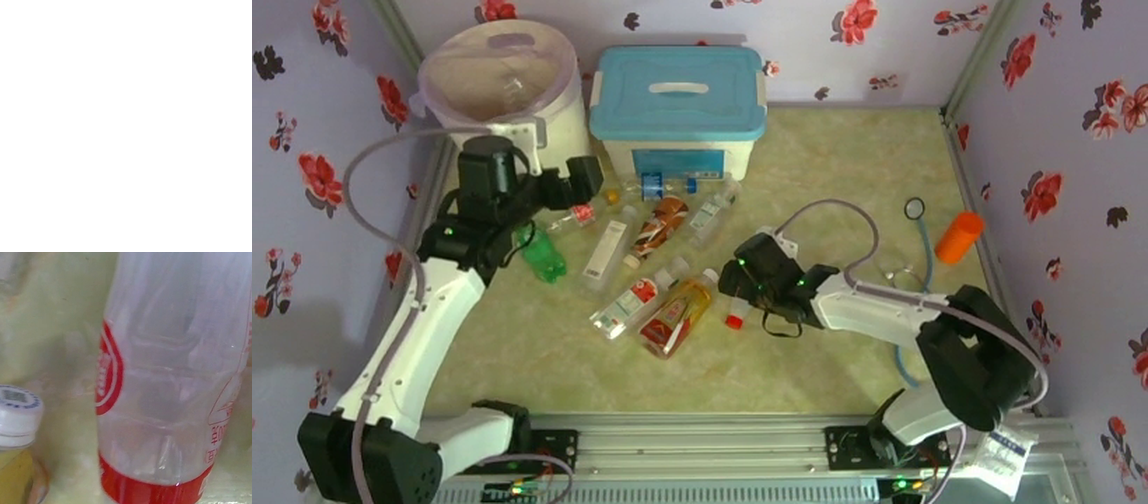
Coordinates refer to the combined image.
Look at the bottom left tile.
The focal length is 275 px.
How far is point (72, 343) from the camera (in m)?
0.157
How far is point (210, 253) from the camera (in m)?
0.081
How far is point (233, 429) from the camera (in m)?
0.124
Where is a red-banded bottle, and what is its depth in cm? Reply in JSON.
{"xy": [178, 345], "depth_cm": 8.3}
